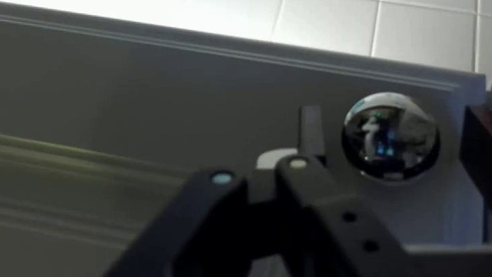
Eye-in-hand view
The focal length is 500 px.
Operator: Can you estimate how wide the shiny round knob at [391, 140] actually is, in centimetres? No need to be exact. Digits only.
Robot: 3
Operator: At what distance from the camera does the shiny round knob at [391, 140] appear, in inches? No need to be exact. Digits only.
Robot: 7
